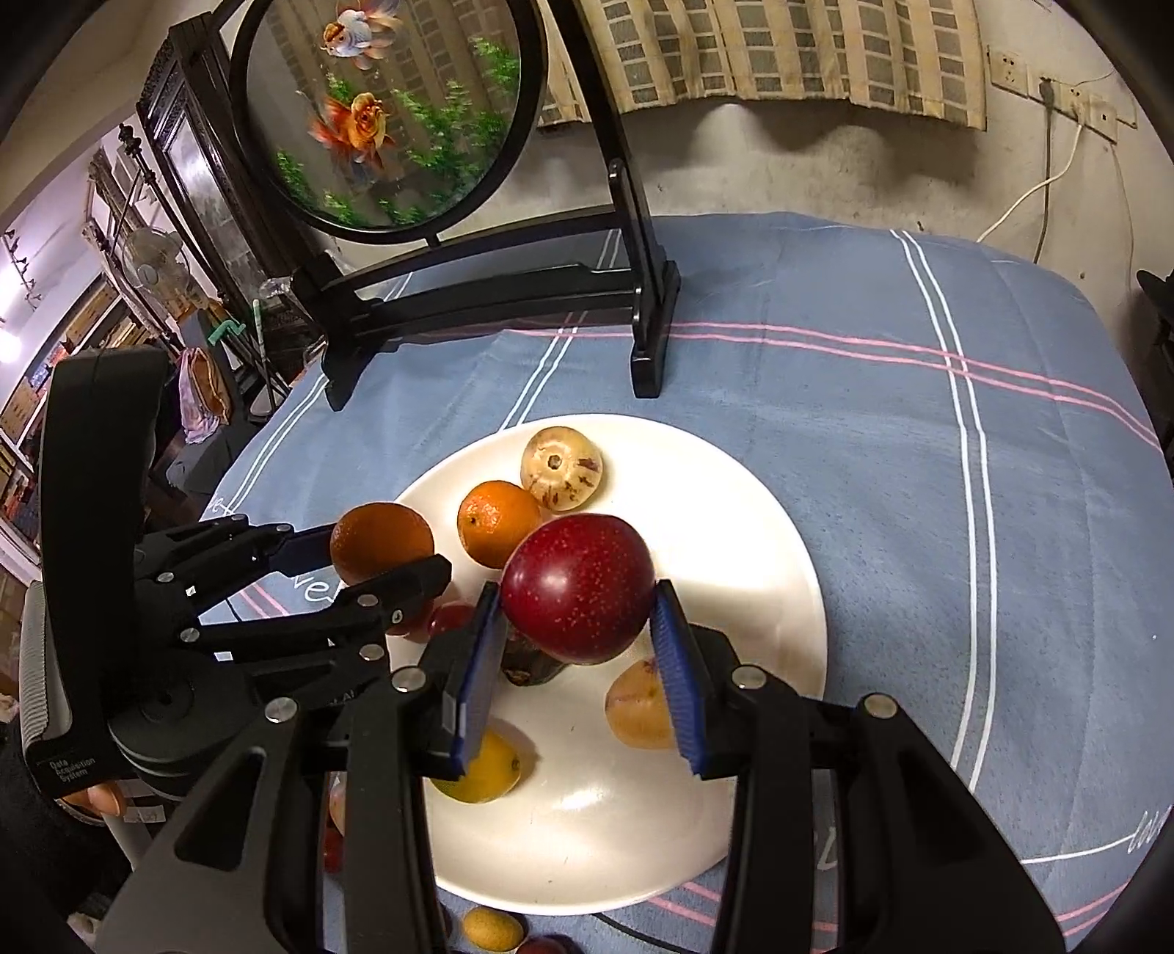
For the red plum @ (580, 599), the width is 37 millimeters.
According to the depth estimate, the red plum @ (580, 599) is 99 millimeters from the camera.
